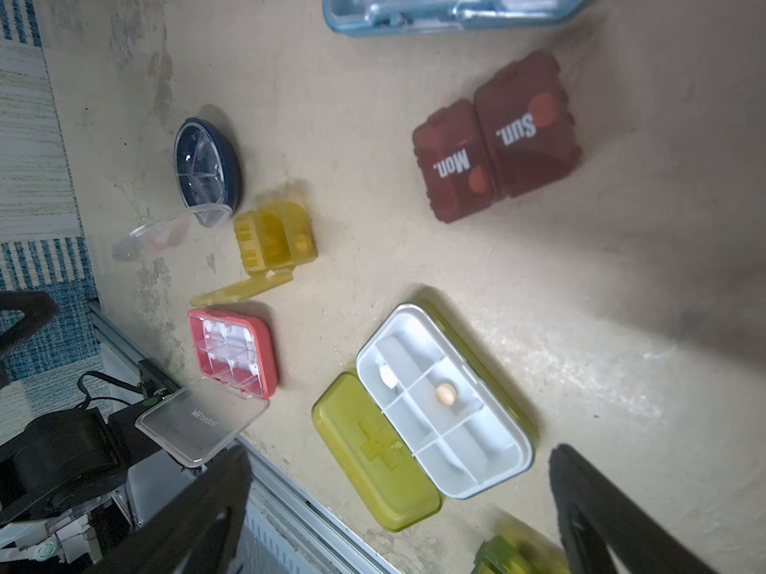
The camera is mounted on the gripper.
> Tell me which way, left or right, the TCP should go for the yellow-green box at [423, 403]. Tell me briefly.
Going by the photo, right.
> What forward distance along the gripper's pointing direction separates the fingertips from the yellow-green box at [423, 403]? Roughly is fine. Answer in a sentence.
I'd say 0.06m.
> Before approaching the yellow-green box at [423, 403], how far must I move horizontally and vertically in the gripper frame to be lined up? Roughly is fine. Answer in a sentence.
Shift 0.01m right and 0.04m down.
